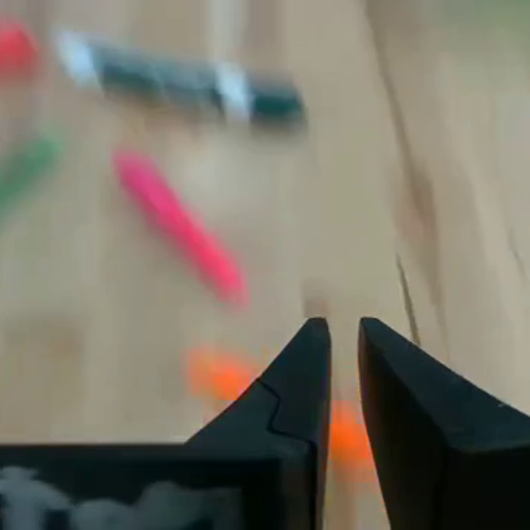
the pink marker at (x=140, y=177) L-R distance from jaws = Left: 3 in
the pink marker at (x=140, y=177) forward distance from tips along the tool axis = 5 in
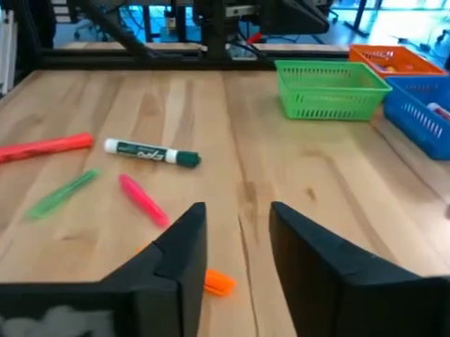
the teal marker at (x=158, y=153) L-R distance from jaws = Left: 3 in
the teal marker at (x=158, y=153) forward distance from tips along the tool axis = 10 in
